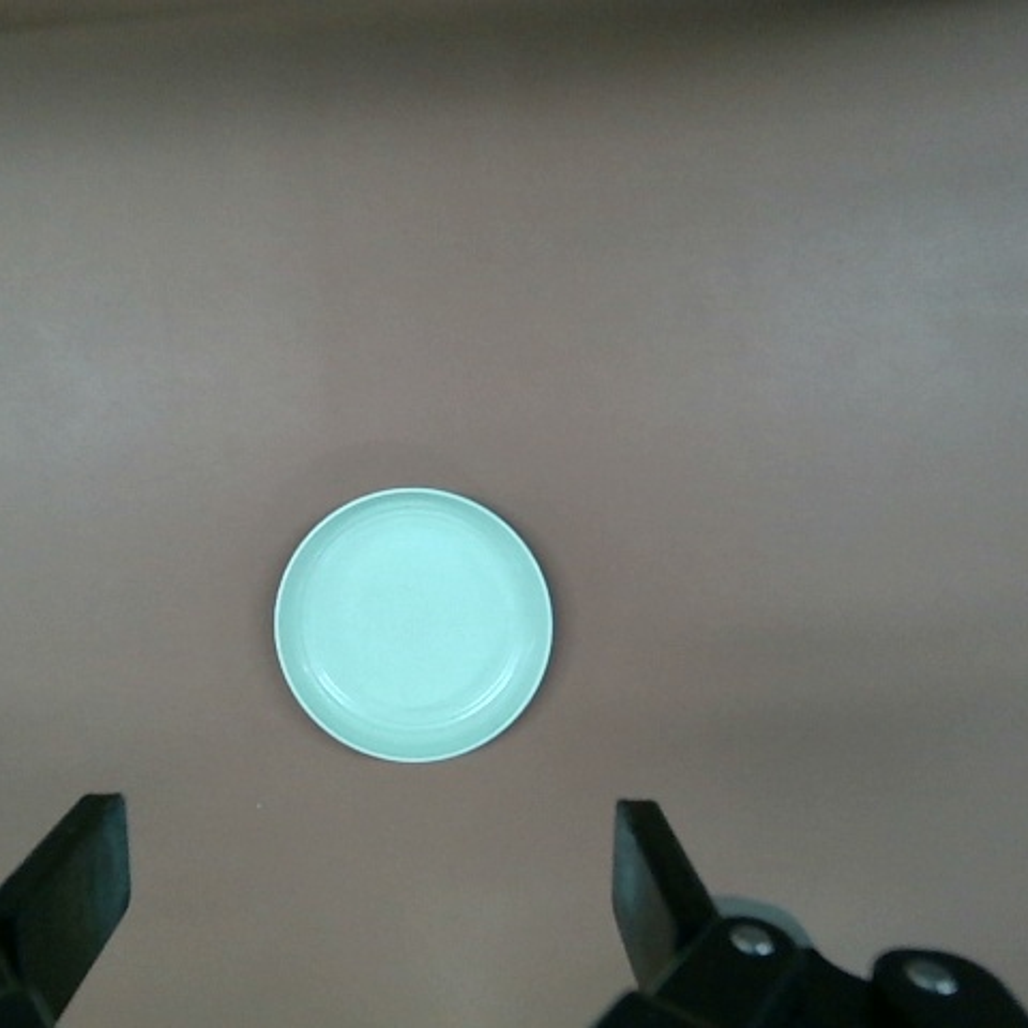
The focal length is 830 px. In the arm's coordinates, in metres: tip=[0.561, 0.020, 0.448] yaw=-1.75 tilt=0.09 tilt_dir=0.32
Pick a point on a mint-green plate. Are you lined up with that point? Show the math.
Mint-green plate: pixel (412, 600)
Going straight down, the gripper lands at: (438, 574)
Offset right in the picture ≈ -0.020 m
Offset up in the picture ≈ -0.019 m
Picture right, in the arm's axes = (cos(yaw), sin(yaw)) = (cos(-1.75), sin(-1.75)) = (-0.178, -0.984)
Picture up, in the arm's axes = (-sin(yaw), cos(yaw)) = (0.984, -0.178)
Move = offset right * picture right + offset up * picture up = -0.020 * (-0.178, -0.984) + (-0.019) * (0.984, -0.178) = (-0.015, 0.023) m
Target = tip + move = (0.561, 0.020) + (-0.015, 0.023) = (0.546, 0.043) m
Length of the move = sqrt((-0.015)^2 + 0.023^2) = 0.027 m
Lined up (within 0.02 m)? 0.027 >= 0.02, so no
